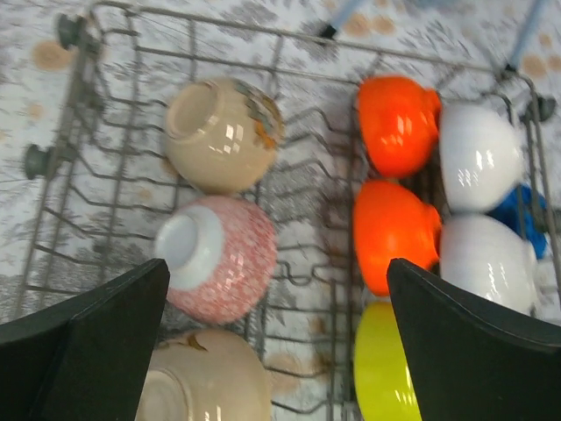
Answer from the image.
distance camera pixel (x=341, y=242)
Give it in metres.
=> The depth is 0.406 m.
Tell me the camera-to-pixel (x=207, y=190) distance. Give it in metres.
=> I'd estimate 0.349 m.
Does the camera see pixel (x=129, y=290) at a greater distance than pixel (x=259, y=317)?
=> Nope.
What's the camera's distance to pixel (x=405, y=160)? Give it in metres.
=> Roughly 0.363 m from the viewpoint.
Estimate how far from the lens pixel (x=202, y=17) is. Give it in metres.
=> Roughly 0.361 m.
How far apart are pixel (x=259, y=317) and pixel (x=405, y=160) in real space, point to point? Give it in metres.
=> Around 0.210 m, point to point.
